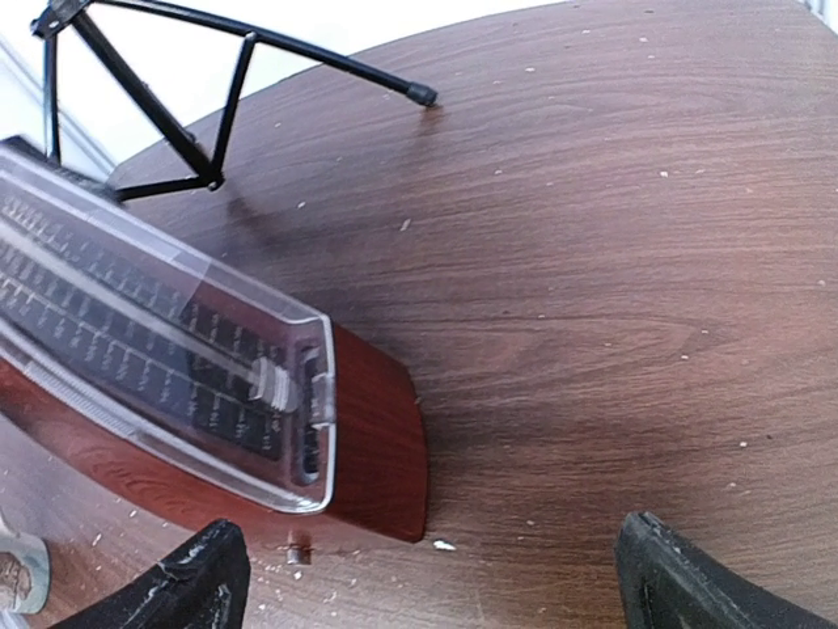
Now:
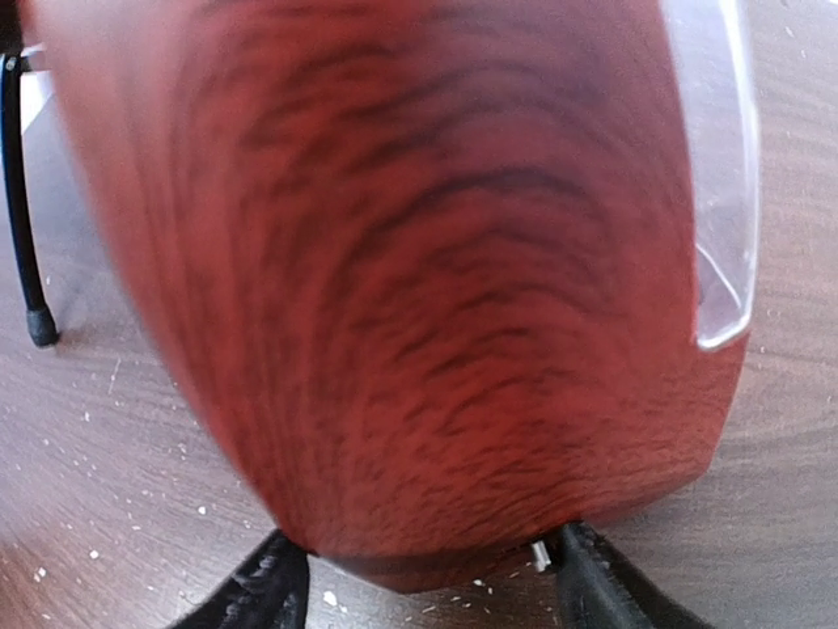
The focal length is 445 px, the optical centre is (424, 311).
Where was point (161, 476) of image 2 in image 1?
hidden
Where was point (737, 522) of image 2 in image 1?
[514, 442]
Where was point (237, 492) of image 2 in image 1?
hidden
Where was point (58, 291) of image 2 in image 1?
hidden
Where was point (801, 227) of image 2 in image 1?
[599, 214]
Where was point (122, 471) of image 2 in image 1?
hidden
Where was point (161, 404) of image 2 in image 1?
hidden
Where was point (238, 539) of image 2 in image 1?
hidden
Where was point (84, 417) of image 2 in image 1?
hidden
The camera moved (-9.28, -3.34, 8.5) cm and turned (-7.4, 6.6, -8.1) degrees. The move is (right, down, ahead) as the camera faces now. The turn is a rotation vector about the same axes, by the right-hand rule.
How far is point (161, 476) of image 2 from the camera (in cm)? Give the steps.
Match in image 1: hidden, so can't triangulate
Estimated depth ~ 15.5 cm
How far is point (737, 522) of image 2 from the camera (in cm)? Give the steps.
Match in image 1: (514, 442)
Lens distortion: too large to triangulate
Estimated depth ~ 11.0 cm
